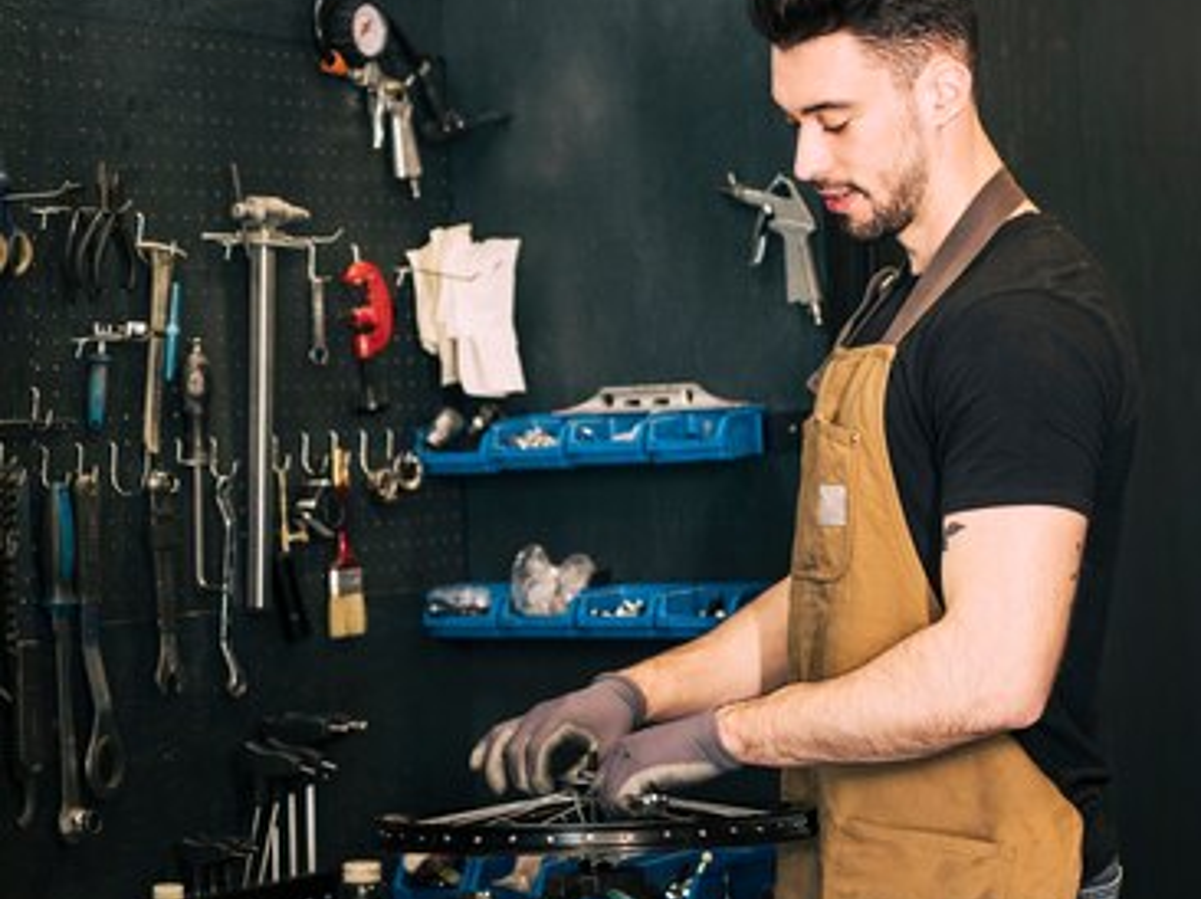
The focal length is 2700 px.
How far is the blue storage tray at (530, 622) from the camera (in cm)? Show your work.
Edge pixels: (493, 613), (578, 621)
True size across the view ≈ 10.3 cm
Size in pixels = sqrt((578 - 493)^2 + (621 - 613)^2) = 85 px
Distance from the camera = focal length * true size / size in pixels = 2700 * 10.3 / 85 = 327.2 cm
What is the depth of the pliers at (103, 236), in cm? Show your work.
Edge pixels: (113, 165), (91, 295)
True size across the view ≈ 14.5 cm
Size in pixels = sqrt((113 - 91)^2 + (295 - 165)^2) = 132 px
Distance from the camera = focal length * true size / size in pixels = 2700 * 14.5 / 132 = 296.6 cm
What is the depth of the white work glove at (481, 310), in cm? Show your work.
Edge pixels: (481, 240), (488, 399)
True size across the view ≈ 19.8 cm
Size in pixels = sqrt((488 - 481)^2 + (399 - 240)^2) = 159 px
Distance from the camera = focal length * true size / size in pixels = 2700 * 19.8 / 159 = 336.2 cm
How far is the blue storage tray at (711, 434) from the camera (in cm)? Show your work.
Edge pixels: (647, 442), (765, 430)
True size across the view ≈ 13.6 cm
Size in pixels = sqrt((765 - 647)^2 + (442 - 430)^2) = 119 px
Distance from the camera = focal length * true size / size in pixels = 2700 * 13.6 / 119 = 308.6 cm
